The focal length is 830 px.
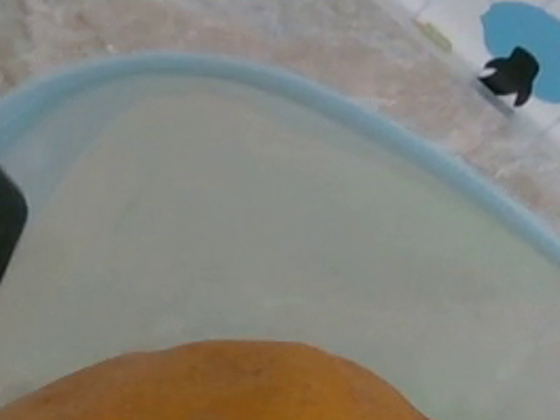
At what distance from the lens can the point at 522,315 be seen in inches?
19.31

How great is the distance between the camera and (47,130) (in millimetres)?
424

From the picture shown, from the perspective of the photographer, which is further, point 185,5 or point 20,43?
point 185,5

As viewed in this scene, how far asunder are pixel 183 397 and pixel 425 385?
1.206 ft

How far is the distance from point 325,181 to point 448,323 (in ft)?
0.346

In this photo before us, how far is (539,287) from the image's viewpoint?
1.668 feet

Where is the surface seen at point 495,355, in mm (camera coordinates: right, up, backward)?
(119, -81, -466)

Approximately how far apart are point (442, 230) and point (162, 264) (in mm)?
179

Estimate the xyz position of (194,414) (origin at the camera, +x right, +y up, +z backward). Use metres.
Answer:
(-0.009, -0.021, -0.084)

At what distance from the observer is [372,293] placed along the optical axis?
1.487 ft

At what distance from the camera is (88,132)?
17.01 inches

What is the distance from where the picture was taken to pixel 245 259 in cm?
42.9

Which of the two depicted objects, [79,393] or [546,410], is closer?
[79,393]

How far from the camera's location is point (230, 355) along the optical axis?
0.094m

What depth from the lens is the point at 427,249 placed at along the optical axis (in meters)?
0.487

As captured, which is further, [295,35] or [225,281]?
[295,35]

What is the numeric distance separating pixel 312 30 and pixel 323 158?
0.375 feet

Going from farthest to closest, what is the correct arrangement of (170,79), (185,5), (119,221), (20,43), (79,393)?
(185,5)
(170,79)
(20,43)
(119,221)
(79,393)

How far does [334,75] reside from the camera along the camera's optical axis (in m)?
0.544

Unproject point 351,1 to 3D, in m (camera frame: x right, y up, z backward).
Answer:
(0.051, 0.150, -0.598)

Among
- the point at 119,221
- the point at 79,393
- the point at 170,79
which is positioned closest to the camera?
the point at 79,393

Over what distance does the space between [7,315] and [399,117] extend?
0.290 m
